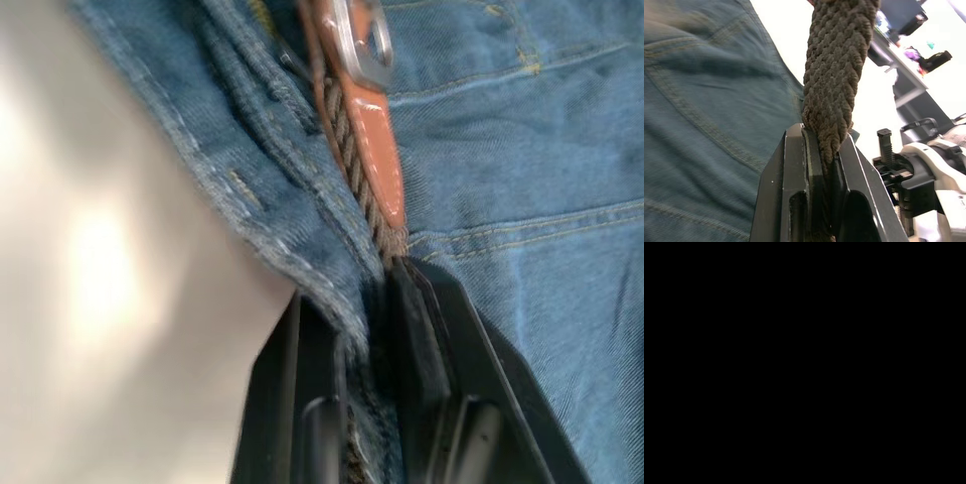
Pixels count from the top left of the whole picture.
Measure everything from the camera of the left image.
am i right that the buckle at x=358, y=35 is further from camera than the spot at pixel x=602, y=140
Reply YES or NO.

NO

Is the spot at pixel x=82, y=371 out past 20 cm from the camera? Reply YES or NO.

NO

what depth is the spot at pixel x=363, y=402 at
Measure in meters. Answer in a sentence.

The z-distance from the camera to the spot at pixel x=363, y=402 is 0.075 m.

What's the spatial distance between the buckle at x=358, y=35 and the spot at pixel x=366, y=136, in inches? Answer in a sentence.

Between the buckle at x=358, y=35 and the spot at pixel x=366, y=136, the distance is 0.9 in.

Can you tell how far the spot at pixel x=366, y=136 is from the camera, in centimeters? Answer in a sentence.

The spot at pixel x=366, y=136 sits 9.1 cm from the camera.

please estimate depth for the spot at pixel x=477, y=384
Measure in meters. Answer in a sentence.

Measured from the camera, the spot at pixel x=477, y=384 is 0.059 m away.

